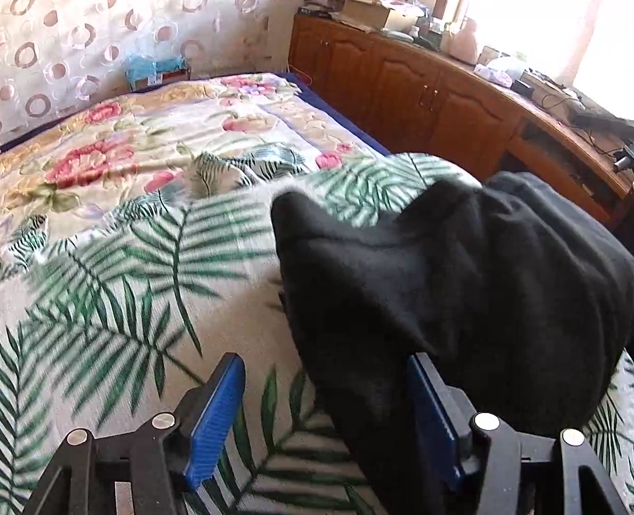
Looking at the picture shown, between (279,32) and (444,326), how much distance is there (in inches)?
81.20

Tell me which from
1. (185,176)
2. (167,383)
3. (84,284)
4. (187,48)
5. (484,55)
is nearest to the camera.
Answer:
(167,383)

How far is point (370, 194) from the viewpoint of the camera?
22.9 cm

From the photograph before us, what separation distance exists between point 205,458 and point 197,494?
1.81 inches

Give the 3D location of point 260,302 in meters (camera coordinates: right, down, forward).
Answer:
(-0.028, 0.022, 0.155)

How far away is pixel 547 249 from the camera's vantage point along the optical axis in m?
0.128

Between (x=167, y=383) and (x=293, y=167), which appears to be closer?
(x=167, y=383)

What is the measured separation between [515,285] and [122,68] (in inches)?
74.00

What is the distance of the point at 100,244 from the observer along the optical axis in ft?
0.526

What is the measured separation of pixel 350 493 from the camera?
3.96 inches

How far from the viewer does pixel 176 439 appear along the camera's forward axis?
0.067 meters

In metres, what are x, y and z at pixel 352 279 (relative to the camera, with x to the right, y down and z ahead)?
(0.014, 0.009, 0.126)

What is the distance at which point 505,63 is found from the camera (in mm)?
996

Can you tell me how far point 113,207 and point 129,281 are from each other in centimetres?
50.2

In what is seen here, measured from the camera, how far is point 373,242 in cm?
14.9

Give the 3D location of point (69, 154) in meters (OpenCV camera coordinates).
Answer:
(-0.696, -0.308, 0.660)

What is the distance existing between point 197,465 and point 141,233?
0.485 feet

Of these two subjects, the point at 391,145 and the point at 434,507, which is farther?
the point at 391,145

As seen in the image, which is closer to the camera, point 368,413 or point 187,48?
point 368,413

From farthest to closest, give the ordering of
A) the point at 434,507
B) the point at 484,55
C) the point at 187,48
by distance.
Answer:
the point at 187,48 → the point at 484,55 → the point at 434,507

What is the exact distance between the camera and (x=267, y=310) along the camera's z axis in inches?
6.01

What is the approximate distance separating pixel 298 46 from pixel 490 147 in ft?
4.313

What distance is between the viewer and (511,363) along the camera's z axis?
4.23 inches
